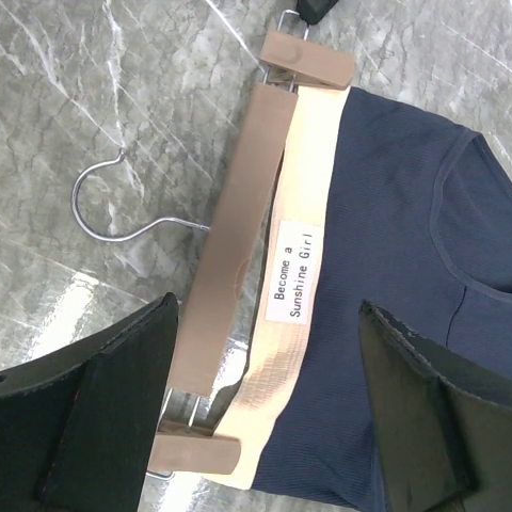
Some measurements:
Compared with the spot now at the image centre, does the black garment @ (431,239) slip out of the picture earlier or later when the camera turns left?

Earlier.

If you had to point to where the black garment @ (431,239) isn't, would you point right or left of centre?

Left.

